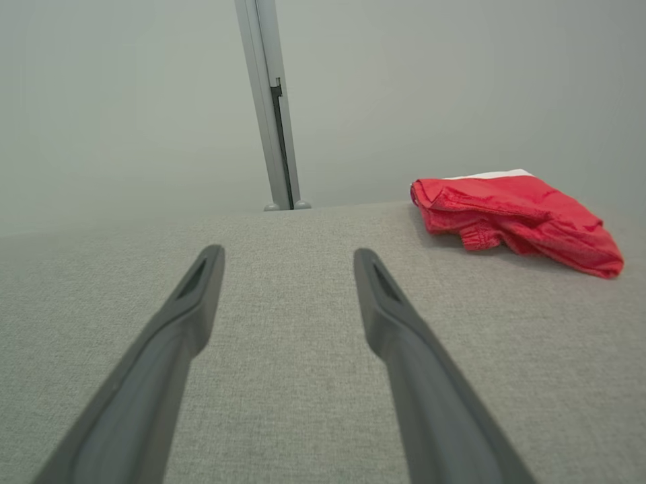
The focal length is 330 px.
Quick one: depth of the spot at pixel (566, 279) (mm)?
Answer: ~272 millimeters.
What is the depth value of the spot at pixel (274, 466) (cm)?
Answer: ~17.0 centimeters.
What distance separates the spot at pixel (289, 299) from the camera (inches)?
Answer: ~10.6 inches.
